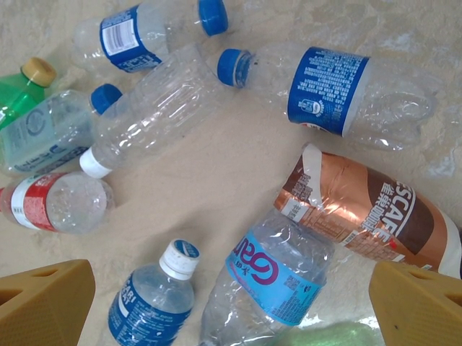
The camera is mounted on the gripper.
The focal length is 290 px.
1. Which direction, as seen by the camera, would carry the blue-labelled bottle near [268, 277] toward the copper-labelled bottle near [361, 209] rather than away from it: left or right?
right
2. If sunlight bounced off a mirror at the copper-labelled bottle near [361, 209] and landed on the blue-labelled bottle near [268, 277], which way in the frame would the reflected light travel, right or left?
left
